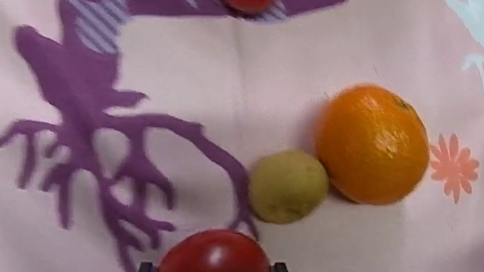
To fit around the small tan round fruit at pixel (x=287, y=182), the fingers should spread 2.9 centimetres.
